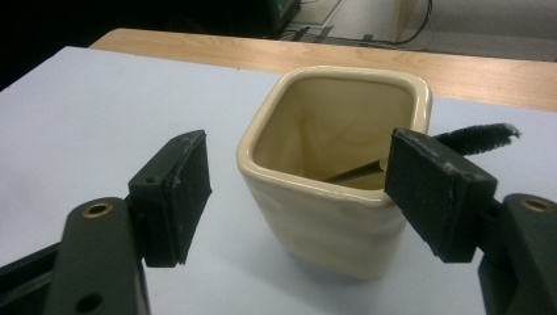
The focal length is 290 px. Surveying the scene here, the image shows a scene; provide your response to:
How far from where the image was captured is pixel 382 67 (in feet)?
1.143

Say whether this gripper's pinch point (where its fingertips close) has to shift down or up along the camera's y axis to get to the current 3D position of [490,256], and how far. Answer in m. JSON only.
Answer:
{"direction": "down", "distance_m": 0.018}

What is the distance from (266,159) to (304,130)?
0.048 metres

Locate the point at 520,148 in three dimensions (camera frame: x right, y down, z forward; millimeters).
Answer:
(190, -6, 222)

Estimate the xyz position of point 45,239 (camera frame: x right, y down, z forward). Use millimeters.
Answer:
(-218, 77, 265)

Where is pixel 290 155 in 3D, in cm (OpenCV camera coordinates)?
(0.9, -0.1, 19.3)

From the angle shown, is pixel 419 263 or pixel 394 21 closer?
pixel 419 263

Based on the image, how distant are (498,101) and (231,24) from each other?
139.2 cm

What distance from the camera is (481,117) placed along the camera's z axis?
24.8cm

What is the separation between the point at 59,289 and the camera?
49mm

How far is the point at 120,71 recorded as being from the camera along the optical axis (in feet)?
1.419

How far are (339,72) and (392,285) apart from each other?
5.36 inches

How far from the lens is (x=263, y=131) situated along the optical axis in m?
0.144

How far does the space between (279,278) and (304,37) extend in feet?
4.968

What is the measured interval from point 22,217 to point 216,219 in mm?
214

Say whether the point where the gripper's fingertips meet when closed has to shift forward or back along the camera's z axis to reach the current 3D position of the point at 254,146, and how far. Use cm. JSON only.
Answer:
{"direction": "forward", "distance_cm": 2.4}

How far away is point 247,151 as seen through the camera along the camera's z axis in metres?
0.133

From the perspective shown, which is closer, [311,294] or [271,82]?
[311,294]

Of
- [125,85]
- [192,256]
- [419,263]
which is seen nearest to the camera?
[419,263]

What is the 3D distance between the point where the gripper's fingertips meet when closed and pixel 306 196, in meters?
0.011

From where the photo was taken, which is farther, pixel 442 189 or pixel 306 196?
pixel 306 196

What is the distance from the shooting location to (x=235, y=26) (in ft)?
4.770

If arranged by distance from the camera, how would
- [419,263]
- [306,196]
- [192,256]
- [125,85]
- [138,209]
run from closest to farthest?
1. [138,209]
2. [306,196]
3. [419,263]
4. [192,256]
5. [125,85]

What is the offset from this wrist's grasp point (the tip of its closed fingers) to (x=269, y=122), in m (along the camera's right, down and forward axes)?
(-0.013, -0.025, 0.037)

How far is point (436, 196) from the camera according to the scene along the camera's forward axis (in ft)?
0.256

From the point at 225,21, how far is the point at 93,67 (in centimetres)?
110.5

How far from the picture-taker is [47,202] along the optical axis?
29.4 cm
